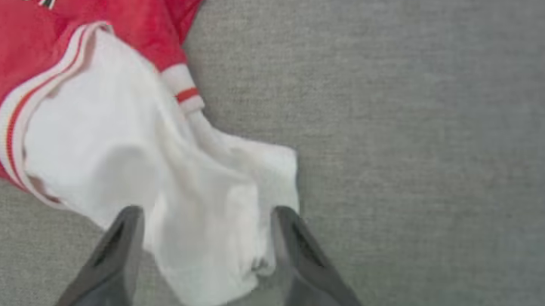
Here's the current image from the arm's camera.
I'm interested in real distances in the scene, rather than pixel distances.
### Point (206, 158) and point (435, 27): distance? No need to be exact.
9 centimeters.

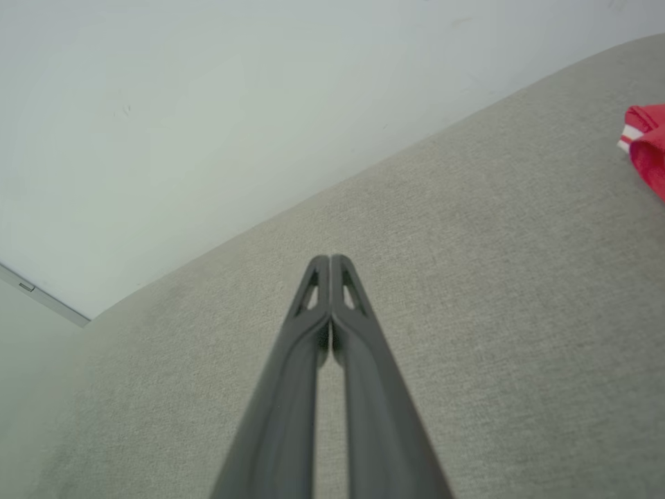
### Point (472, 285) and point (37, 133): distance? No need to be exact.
85 centimeters.

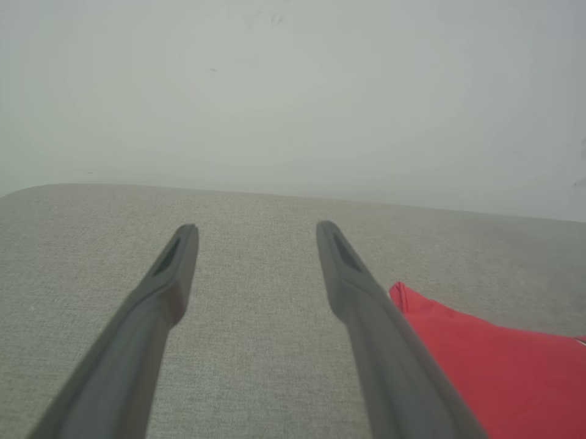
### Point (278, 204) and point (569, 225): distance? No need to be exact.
50 centimeters.

